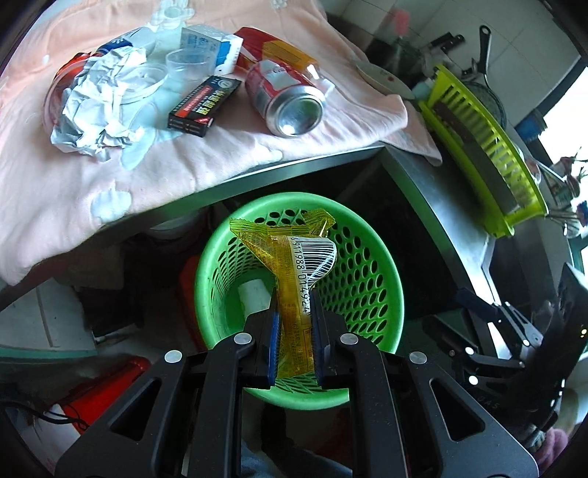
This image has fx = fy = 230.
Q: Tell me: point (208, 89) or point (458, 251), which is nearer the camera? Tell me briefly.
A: Comparing point (208, 89) with point (458, 251), the nearer to the camera is point (208, 89).
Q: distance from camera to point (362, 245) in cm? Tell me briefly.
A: Measured from the camera, point (362, 245) is 33.3 cm away.
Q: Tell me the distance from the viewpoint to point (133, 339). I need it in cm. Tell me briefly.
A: Point (133, 339) lies at roughly 64.9 cm from the camera.
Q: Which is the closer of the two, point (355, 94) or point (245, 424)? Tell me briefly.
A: Weighing point (355, 94) against point (245, 424) for camera distance, the nearer is point (355, 94).
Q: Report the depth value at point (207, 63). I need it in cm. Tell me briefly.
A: From where the picture was taken, point (207, 63) is about 23.5 cm away.
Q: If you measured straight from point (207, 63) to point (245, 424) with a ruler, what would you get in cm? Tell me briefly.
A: From point (207, 63) to point (245, 424) it is 105.4 cm.
